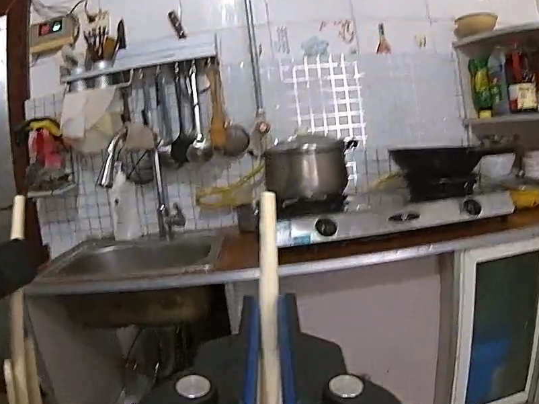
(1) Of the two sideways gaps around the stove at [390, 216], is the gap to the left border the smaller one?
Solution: no
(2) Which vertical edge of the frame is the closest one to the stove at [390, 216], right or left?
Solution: right
